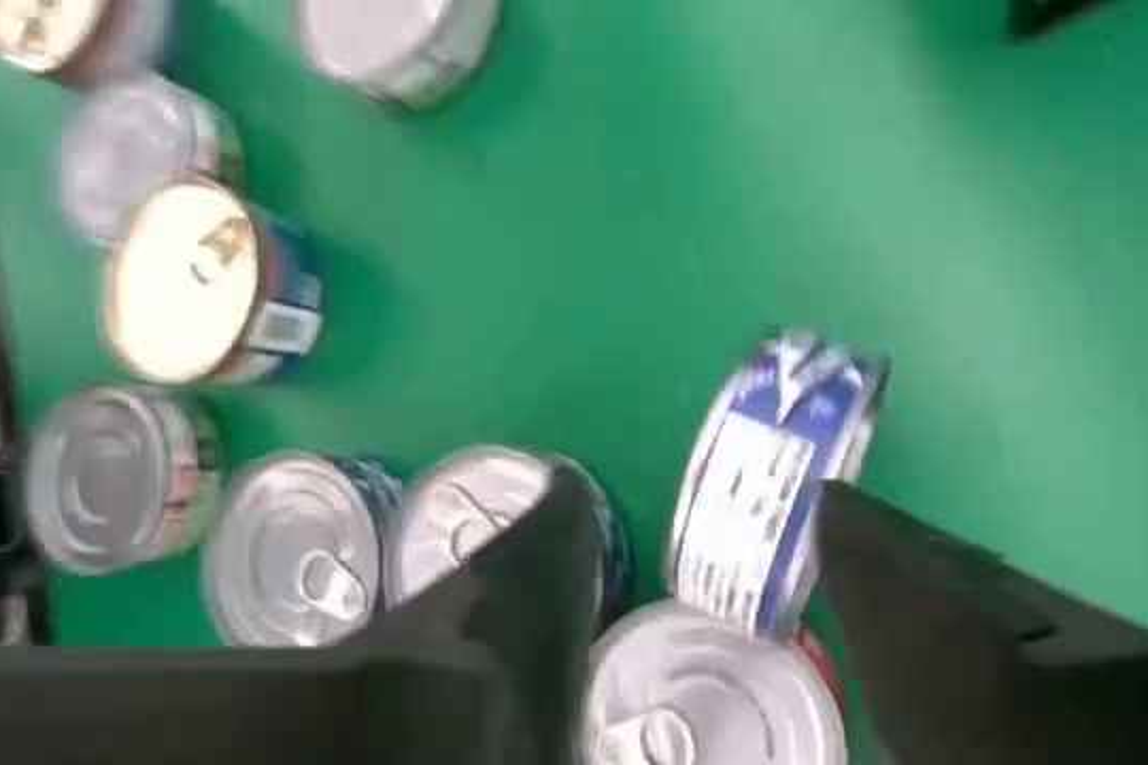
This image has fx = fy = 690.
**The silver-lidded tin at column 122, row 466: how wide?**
Around 3.2 in, I'd say.

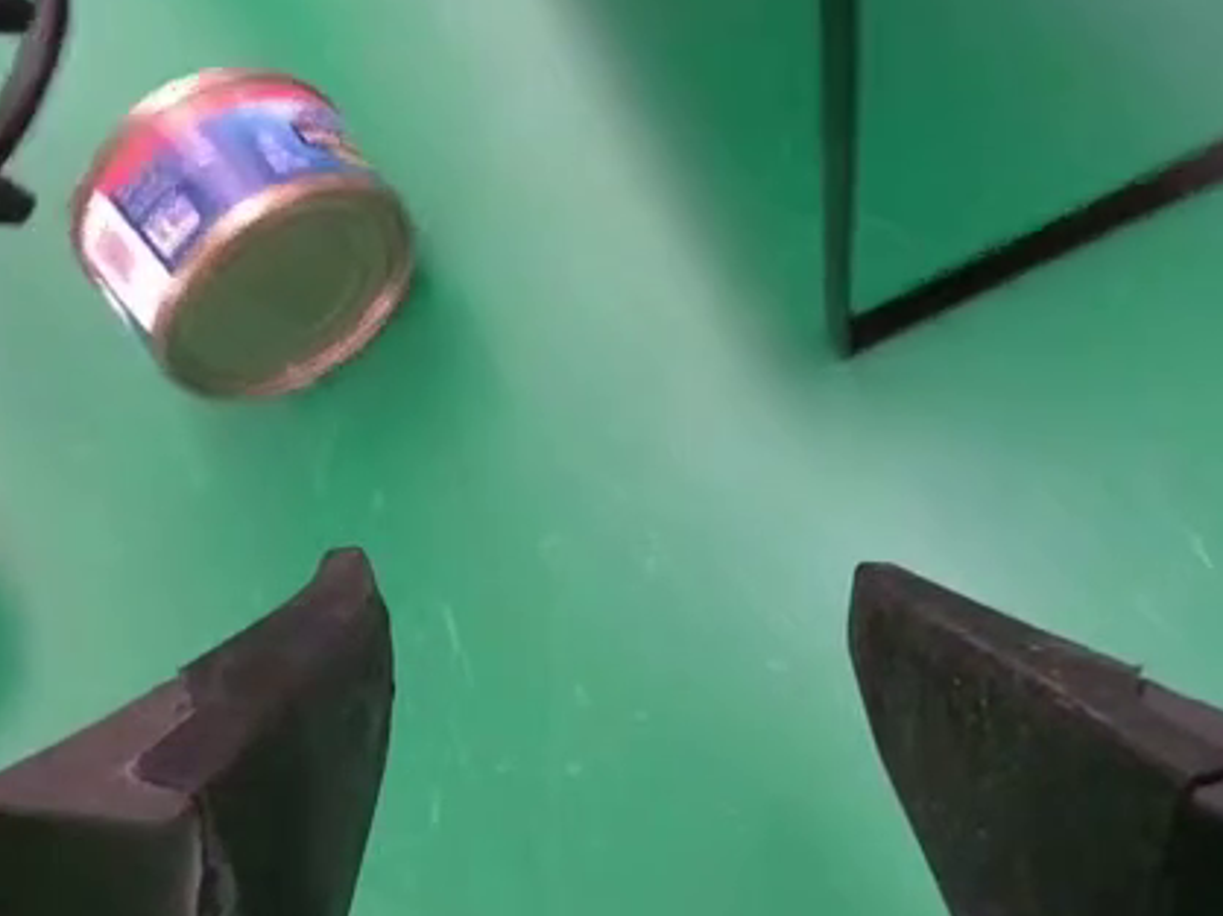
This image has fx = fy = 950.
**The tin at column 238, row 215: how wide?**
Around 2.9 in, I'd say.

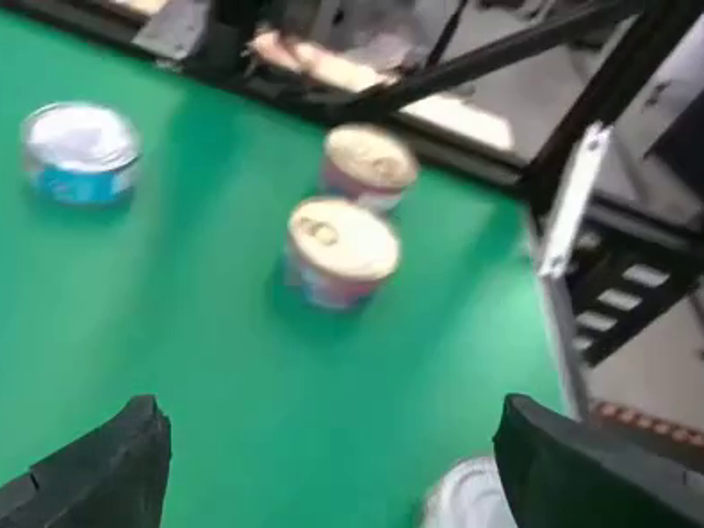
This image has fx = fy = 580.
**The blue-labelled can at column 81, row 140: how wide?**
Around 3.1 in, I'd say.

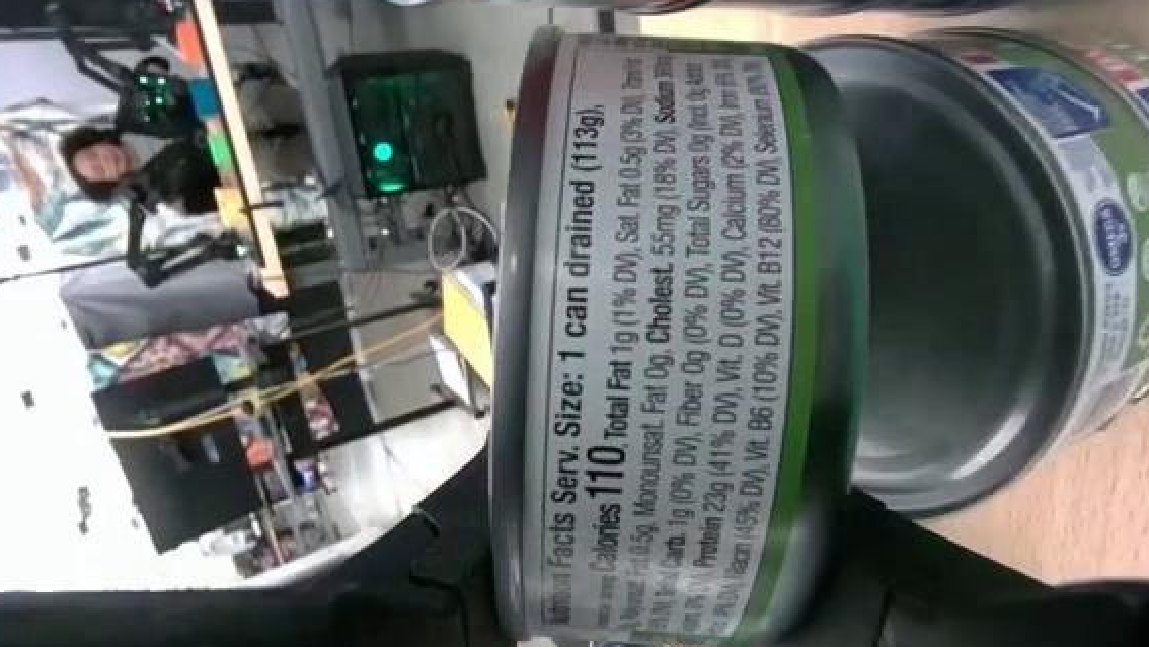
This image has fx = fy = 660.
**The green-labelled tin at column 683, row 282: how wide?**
Around 1.4 in, I'd say.

